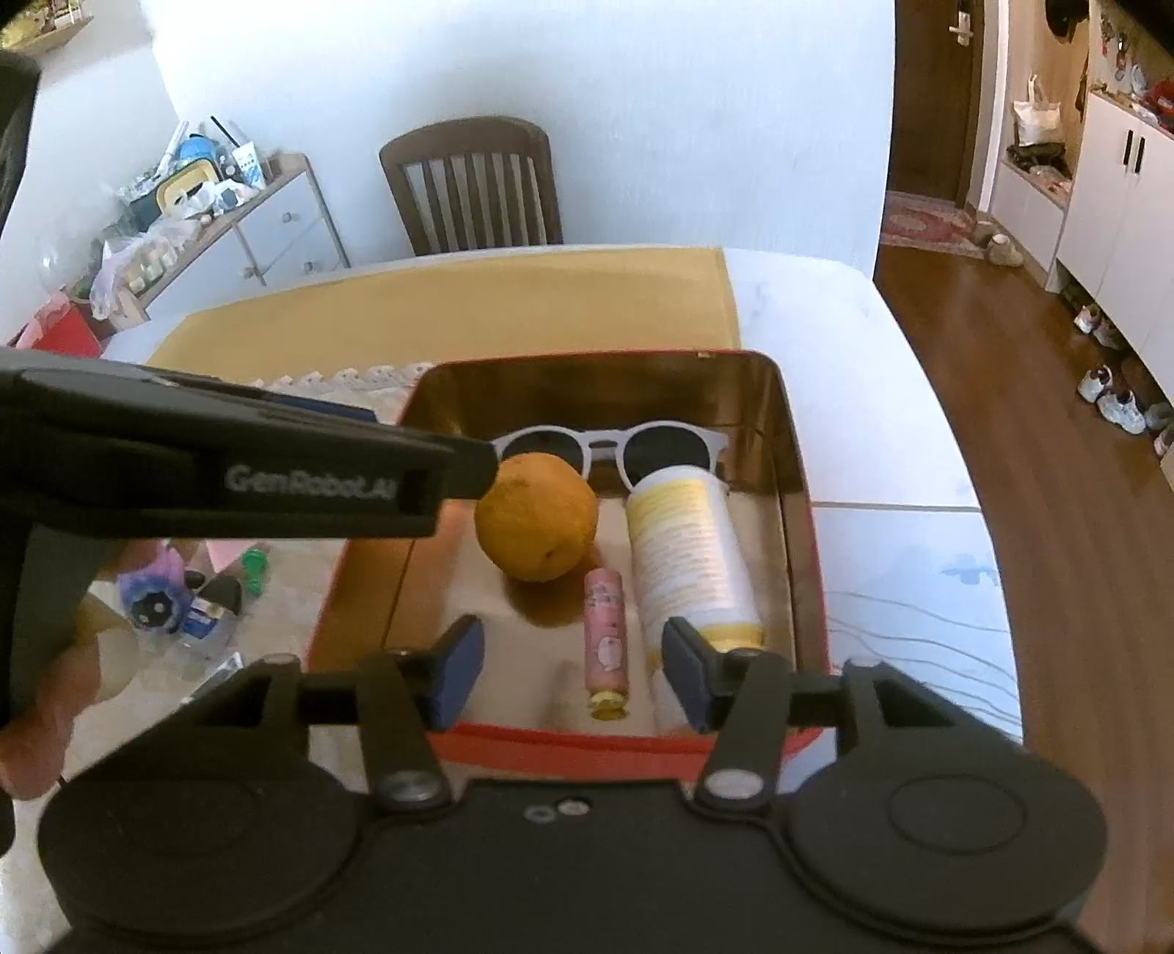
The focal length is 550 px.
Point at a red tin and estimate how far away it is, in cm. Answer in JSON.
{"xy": [793, 470], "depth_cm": 20.6}
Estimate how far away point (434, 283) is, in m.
0.456
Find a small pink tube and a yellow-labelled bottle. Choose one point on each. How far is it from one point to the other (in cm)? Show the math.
Small pink tube: pixel (606, 635), depth ≈ 21.0 cm
Yellow-labelled bottle: pixel (690, 551), depth ≈ 19.8 cm
Gap across the image ≈ 4.6 cm
Depth gap = 21.0 - 19.8 = 1.2 cm
Straight-line distance = √(gap across the image² + depth gap²) = √(4.6² + 1.2²) = 4.8 cm
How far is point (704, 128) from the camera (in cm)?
87.0
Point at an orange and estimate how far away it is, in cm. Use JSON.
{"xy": [536, 518], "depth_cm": 21.6}
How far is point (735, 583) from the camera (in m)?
0.186
